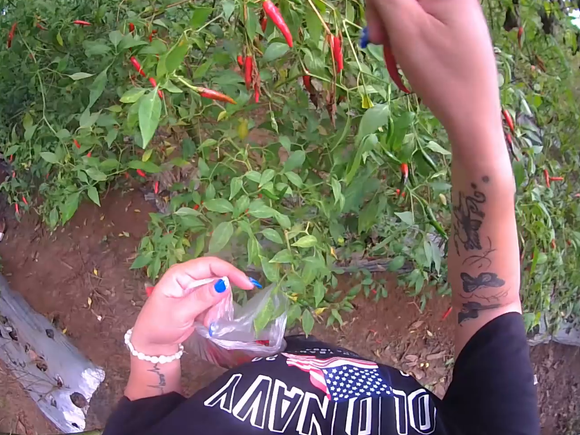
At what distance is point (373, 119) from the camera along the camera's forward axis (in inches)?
9.07

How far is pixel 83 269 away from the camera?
4.866 ft

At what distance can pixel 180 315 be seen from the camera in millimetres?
208

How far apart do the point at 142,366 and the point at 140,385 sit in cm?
3.1

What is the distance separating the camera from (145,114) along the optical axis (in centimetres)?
20.2

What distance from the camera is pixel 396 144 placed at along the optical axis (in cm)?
30.7

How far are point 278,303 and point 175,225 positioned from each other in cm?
25.7

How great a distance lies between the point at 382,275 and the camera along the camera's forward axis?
1.40 meters

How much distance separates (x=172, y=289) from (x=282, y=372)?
14.2 cm

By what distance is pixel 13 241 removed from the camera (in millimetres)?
1607

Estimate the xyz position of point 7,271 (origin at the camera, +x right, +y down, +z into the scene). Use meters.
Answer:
(-2.274, 0.399, 1.280)

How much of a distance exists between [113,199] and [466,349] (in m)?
1.99

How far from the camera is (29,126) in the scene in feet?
1.05

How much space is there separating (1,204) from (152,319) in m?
3.62

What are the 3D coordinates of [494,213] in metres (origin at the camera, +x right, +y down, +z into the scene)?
(0.134, -0.005, 0.140)

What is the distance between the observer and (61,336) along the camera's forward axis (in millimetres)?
1106

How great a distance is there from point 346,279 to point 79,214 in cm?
195.1

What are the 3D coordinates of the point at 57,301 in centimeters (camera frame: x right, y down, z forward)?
(-156.7, 55.8, 129.1)
